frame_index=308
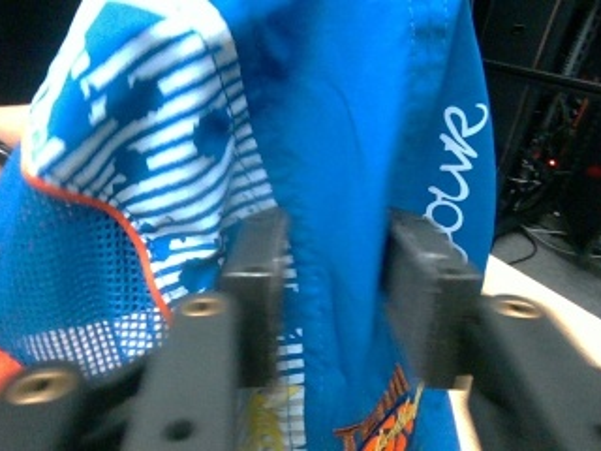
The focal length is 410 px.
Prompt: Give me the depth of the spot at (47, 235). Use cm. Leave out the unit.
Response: 11.5

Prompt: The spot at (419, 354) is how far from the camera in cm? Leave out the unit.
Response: 8.0

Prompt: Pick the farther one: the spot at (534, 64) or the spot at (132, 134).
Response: spot at (534, 64)

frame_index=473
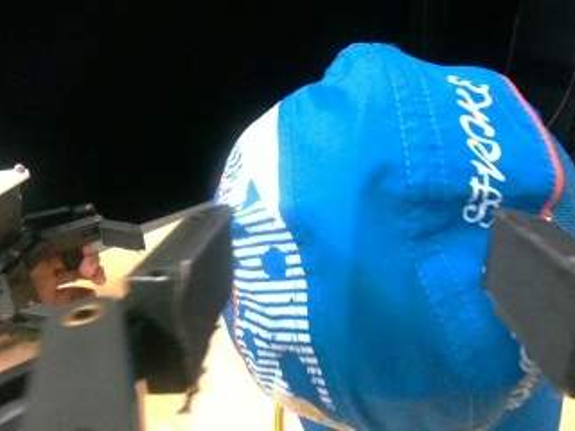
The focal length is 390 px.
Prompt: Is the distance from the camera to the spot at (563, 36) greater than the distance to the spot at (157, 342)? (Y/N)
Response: Y

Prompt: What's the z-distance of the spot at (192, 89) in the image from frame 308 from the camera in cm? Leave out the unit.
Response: 10.3

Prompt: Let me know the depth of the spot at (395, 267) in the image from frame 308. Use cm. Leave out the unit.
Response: 9.3

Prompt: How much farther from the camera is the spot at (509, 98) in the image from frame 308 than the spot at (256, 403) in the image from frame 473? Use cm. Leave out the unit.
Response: 101.6

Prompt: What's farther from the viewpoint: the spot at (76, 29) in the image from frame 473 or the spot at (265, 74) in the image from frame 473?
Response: spot at (265, 74) in the image from frame 473

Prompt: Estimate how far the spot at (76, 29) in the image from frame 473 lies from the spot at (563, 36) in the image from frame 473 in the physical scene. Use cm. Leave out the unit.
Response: 133.7

